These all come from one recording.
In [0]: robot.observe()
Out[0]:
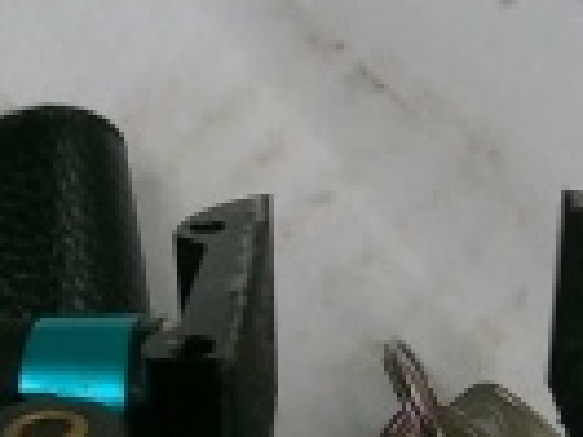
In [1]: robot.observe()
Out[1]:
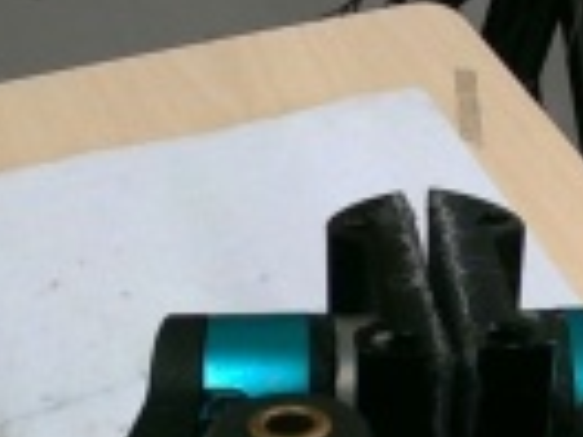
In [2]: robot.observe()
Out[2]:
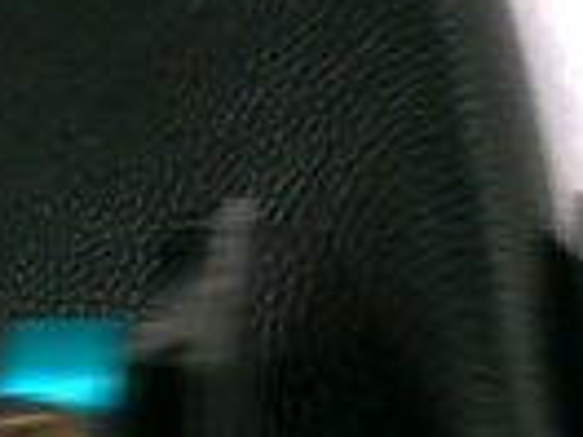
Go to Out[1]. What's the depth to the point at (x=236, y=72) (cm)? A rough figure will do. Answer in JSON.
{"value_cm": 56}

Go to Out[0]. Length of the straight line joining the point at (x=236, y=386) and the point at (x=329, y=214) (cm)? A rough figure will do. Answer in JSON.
{"value_cm": 7}

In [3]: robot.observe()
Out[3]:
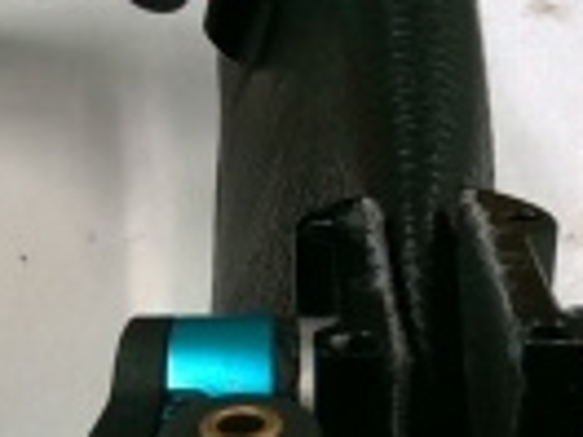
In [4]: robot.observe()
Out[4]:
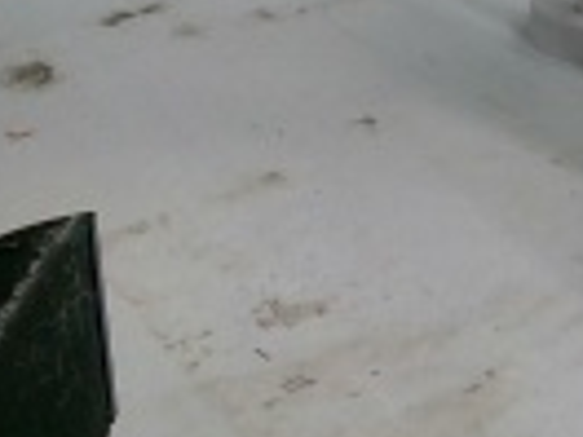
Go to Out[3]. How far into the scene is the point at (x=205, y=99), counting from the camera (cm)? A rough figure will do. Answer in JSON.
{"value_cm": 36}

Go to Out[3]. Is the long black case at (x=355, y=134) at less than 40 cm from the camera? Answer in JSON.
{"value": true}

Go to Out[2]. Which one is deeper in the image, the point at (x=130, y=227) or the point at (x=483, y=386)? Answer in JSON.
{"value": "point at (x=130, y=227)"}

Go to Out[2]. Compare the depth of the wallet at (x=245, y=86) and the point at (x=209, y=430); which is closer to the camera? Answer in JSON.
{"value": "point at (x=209, y=430)"}

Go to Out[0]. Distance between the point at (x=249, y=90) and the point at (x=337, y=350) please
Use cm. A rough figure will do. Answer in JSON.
{"value_cm": 5}

